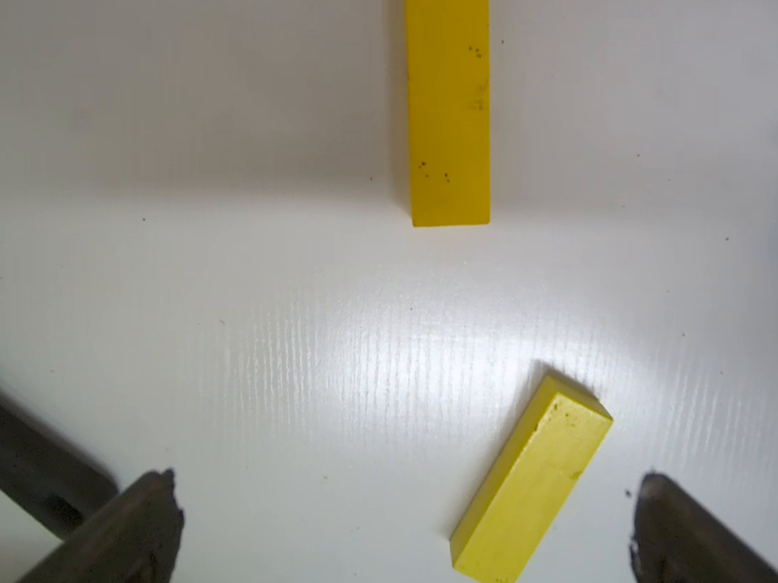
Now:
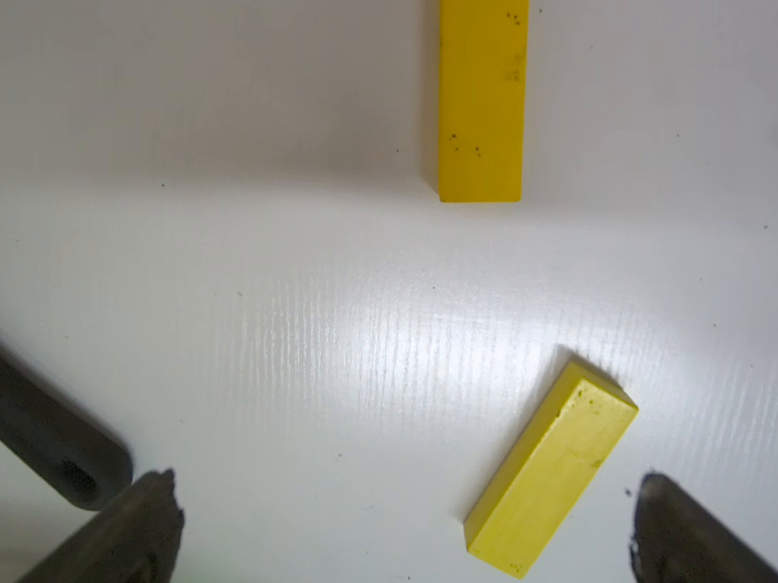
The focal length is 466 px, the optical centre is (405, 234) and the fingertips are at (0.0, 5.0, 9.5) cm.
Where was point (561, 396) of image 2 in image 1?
[538, 410]
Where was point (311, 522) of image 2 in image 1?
[300, 545]
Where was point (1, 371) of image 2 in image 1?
out of view
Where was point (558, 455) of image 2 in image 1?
[537, 468]
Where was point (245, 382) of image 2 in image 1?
[230, 408]
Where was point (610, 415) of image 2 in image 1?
[586, 427]
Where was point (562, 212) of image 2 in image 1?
[531, 227]
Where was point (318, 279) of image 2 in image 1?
[299, 304]
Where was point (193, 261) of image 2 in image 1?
[175, 290]
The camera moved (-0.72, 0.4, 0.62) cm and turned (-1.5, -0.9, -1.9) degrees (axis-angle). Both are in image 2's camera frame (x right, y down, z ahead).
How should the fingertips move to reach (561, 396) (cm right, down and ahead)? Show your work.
Match in image 1: (538, 410)
Lens distortion: small
Corrected for the turn = (538, 410) rotated by (1.5, 0.9, 1.9) degrees = (539, 401)
Parallax in x = 539 − 561 = -22 px
Pixels from centre = 539 − 405 = 134 px
Depth = (focal length × move right − pixels from centre × move ahead) / parallax = (466 × (-0.72) − 134 × 0.62) / (-22) = (-335.52 − 83.08) / (-22) = -418.6 / (-22) = 19.0 cm
Right of the camera ≈ 6.3 cm
Down from the camera ≈ 6.2 cm
Offset = (right, down, depth) − fingertips = (6.3, 6.2, 19.0) − (0.0, 5.0, 9.5) = (6.3, 1.2, 9.5) cm
Between the fingers? no
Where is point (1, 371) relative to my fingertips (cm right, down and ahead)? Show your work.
Match in image 1: out of view, so can't triangulate
Depth ≈ 19.0 cm
Right of the camera ≈ -16.5 cm
Down from the camera ≈ 5.2 cm
Offset = (right, down, depth) − fingertips = (-16.5, 5.2, 19.0) − (0.0, 5.0, 9.5) = (-16.5, 0.2, 9.5) cm
Between the fingers? no
